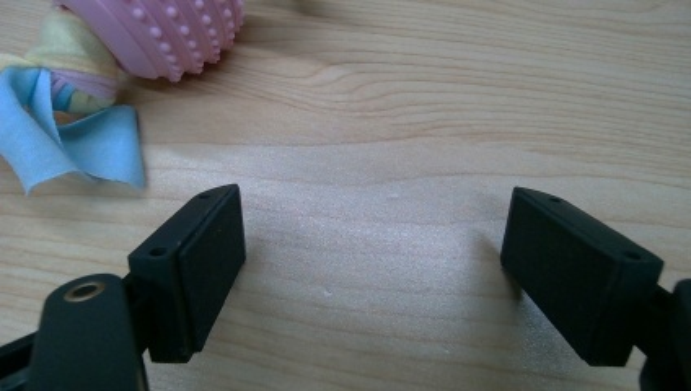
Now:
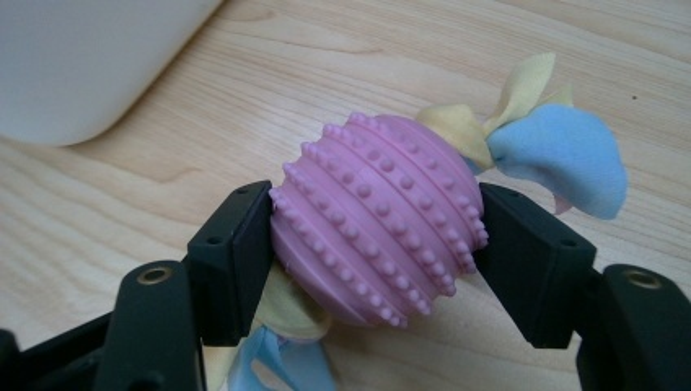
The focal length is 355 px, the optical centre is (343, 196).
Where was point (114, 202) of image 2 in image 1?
out of view
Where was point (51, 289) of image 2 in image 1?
out of view
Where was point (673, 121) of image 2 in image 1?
out of view
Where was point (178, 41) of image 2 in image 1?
out of view
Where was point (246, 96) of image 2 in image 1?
out of view
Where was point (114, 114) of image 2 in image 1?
out of view
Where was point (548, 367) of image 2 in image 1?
[338, 138]
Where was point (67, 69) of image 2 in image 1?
out of view
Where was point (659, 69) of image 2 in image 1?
out of view
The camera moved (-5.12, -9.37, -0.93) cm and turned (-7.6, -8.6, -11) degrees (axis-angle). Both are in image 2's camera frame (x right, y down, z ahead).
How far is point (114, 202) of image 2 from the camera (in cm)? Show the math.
Same point in image 1: out of view, so can't triangulate
Estimated depth ~ 15.5 cm
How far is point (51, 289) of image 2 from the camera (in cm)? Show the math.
Same point in image 1: out of view, so can't triangulate
Estimated depth ~ 14.4 cm
